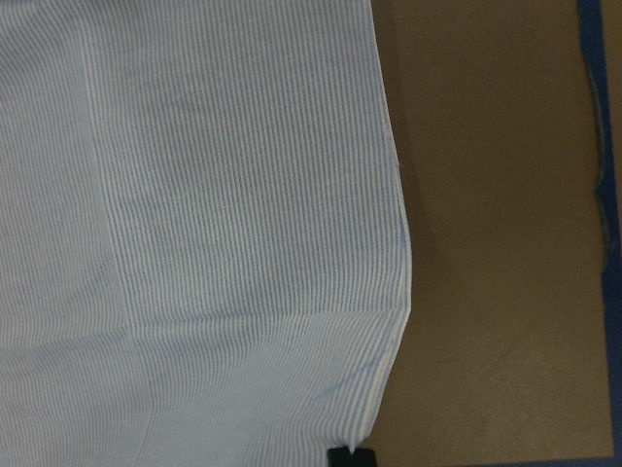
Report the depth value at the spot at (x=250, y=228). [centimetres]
23.3 centimetres or so.

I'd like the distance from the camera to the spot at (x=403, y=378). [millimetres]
Its depth is about 236 millimetres.

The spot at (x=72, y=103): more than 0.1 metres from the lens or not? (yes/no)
yes

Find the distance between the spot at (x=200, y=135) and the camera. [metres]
I'd say 0.230 metres.

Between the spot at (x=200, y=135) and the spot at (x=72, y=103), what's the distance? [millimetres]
It comes to 74 millimetres.

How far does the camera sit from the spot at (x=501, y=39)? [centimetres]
It's 20.5 centimetres away.

